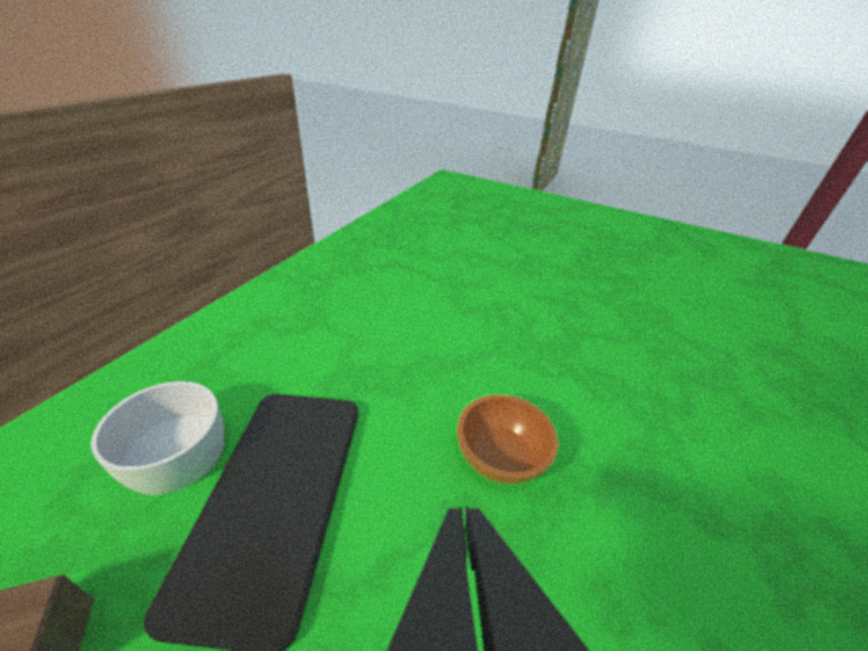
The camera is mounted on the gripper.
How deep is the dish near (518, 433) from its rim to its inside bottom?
1.9 centimetres

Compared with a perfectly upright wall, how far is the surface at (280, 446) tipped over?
90°

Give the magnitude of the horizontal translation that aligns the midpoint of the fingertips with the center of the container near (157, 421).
18.3 centimetres

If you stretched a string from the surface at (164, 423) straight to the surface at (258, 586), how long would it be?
13.1 centimetres

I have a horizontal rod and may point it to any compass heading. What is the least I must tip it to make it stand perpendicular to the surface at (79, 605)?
0°

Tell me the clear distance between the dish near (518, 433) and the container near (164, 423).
14.3 centimetres

